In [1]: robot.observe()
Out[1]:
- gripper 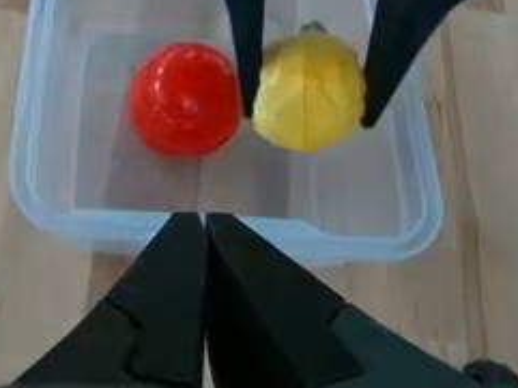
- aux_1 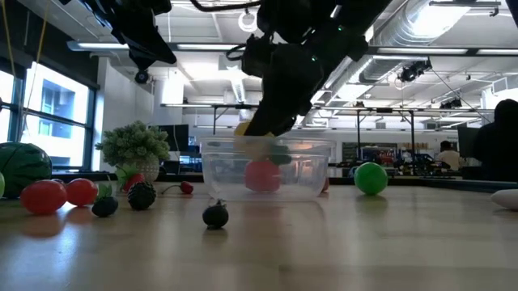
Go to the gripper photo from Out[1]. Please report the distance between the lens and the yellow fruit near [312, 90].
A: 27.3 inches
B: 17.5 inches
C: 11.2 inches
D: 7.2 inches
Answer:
C
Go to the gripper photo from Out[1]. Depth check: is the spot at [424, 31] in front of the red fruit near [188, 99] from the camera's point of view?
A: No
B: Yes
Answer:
B
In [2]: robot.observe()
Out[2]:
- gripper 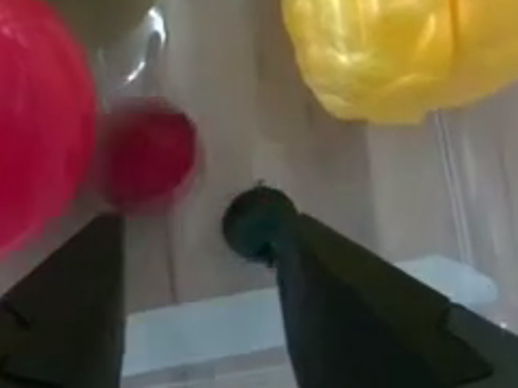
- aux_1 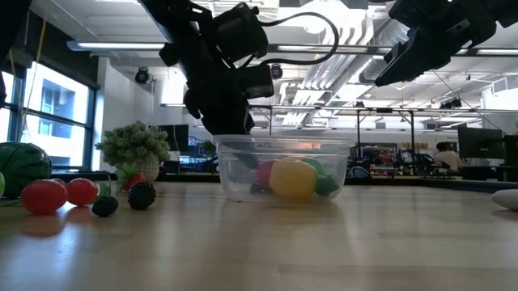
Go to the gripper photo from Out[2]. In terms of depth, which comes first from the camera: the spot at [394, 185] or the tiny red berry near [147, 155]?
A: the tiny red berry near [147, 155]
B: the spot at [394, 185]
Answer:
A
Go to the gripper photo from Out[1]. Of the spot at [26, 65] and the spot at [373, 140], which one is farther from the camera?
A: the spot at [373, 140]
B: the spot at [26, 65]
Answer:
A
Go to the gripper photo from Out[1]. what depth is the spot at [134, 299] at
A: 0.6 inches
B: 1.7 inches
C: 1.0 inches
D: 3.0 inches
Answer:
D
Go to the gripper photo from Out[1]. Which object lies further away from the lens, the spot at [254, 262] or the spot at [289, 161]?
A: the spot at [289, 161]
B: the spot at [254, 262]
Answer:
A
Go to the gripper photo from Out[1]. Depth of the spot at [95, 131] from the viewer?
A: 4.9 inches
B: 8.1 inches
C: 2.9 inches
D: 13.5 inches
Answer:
D
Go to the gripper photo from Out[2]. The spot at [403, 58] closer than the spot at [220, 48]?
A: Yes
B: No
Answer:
A
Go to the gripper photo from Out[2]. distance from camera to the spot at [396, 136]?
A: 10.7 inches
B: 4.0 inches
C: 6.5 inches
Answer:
C
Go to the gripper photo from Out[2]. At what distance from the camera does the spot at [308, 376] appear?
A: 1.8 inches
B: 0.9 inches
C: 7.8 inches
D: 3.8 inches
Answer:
D
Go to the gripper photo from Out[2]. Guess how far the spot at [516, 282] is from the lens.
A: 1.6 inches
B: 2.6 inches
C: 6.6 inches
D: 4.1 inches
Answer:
C
